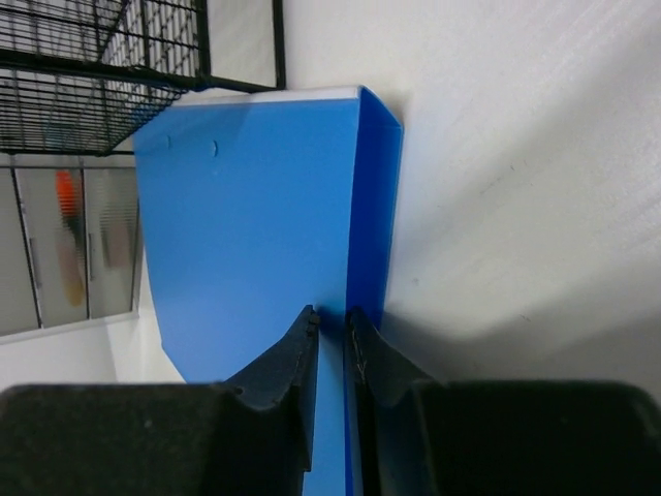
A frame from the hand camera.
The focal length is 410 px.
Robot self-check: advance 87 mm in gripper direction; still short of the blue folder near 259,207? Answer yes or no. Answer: No
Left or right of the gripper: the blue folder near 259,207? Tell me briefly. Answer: Left for the blue folder near 259,207.
